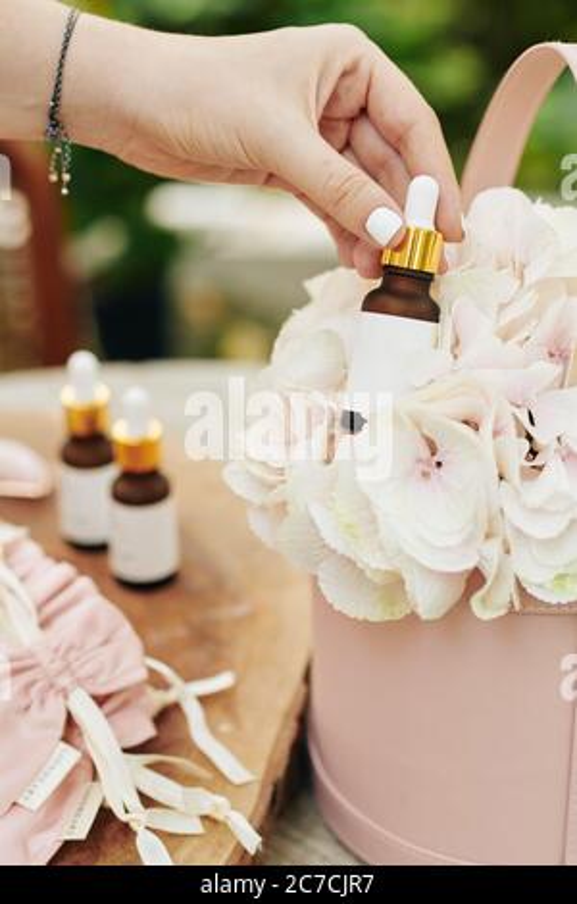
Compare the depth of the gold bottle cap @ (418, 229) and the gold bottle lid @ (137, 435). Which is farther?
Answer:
gold bottle lid
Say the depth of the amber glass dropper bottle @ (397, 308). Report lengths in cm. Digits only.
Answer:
61.8
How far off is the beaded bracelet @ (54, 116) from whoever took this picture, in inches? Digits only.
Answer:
27.6
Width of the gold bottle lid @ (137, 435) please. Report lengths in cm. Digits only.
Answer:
2.2
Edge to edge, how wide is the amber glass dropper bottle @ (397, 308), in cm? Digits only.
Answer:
2.8
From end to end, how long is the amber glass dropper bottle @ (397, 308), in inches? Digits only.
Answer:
3.7
